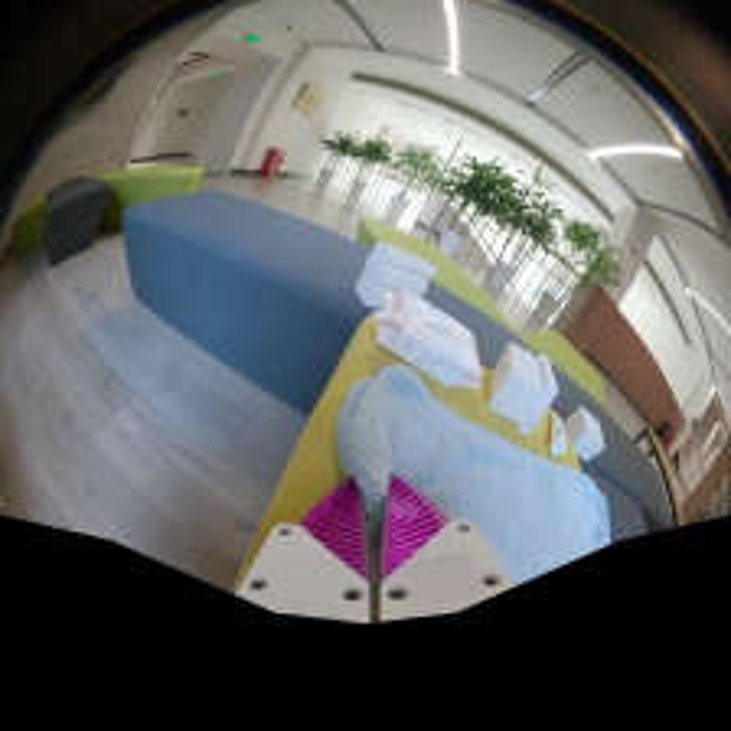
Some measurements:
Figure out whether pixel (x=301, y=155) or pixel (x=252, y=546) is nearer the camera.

pixel (x=252, y=546)

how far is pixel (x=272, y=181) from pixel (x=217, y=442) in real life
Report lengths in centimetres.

502.3 cm

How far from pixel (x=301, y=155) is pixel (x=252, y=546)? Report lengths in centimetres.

666.8 cm

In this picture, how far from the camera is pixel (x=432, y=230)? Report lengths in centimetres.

453.6 cm

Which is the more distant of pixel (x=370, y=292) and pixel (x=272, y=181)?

pixel (x=272, y=181)

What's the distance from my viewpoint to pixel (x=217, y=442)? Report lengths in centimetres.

58.4 cm

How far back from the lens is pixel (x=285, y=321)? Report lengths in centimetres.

56.1 cm

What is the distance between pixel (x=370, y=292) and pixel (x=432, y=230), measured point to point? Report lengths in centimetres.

474.1 cm

